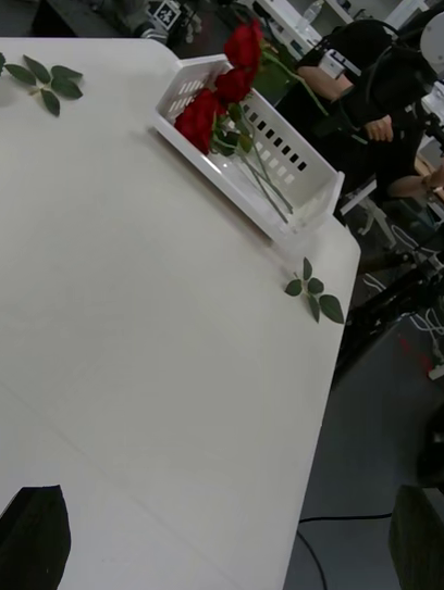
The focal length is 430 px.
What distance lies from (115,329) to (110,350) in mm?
28

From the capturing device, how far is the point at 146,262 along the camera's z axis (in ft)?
1.832

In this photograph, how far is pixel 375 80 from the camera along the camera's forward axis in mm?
659

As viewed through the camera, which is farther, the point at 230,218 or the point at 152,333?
the point at 230,218

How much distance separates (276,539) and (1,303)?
0.365 meters

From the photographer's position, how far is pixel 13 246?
446mm

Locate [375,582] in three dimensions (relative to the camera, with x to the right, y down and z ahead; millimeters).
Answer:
(554, 1040, 1526)

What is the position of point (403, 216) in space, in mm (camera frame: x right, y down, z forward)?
(1789, -776, 4150)

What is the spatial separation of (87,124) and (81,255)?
0.269 m

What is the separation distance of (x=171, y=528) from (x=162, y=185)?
1.613ft

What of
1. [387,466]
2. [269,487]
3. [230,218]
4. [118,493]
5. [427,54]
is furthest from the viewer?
[387,466]

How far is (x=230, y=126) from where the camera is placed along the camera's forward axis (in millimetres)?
891

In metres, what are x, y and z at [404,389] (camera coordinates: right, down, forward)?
(1.058, 0.551, 2.456)

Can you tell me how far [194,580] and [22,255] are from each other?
13.82 inches

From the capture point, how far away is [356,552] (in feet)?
5.097

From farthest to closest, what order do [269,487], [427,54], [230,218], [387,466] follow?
1. [387,466]
2. [230,218]
3. [427,54]
4. [269,487]

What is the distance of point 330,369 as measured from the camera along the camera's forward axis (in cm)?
68.7

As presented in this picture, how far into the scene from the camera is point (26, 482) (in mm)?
335

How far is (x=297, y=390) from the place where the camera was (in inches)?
23.81

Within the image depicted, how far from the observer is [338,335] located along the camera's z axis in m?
0.767

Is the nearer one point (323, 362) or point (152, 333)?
point (152, 333)

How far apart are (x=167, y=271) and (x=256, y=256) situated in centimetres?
21.3

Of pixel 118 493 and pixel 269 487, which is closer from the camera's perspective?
pixel 118 493
